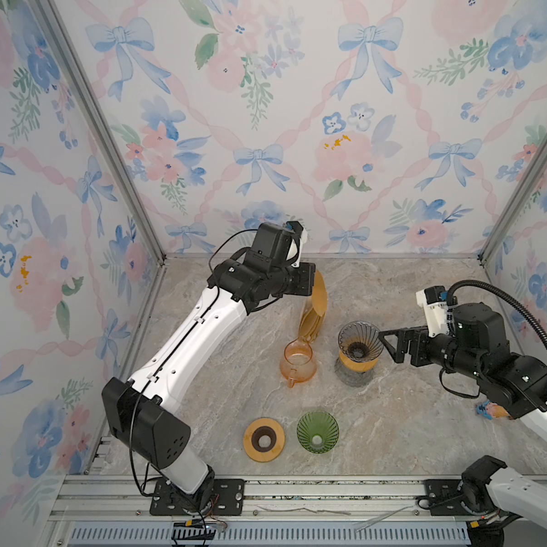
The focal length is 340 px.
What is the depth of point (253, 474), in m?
0.789
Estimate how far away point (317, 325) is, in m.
0.988
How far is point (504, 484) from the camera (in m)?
0.620
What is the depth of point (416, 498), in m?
0.768
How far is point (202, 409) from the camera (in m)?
0.886
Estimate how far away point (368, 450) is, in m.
0.827
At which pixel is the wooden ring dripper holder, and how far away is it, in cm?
(368, 365), 85.7 cm
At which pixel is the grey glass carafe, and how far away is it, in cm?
(352, 378), 89.9 cm
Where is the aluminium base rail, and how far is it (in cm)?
(355, 512), 74.5 cm
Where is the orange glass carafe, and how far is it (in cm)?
(298, 362), 97.8 cm
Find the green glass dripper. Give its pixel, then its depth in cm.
(318, 432), 85.7 cm
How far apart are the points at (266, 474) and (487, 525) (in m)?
0.489
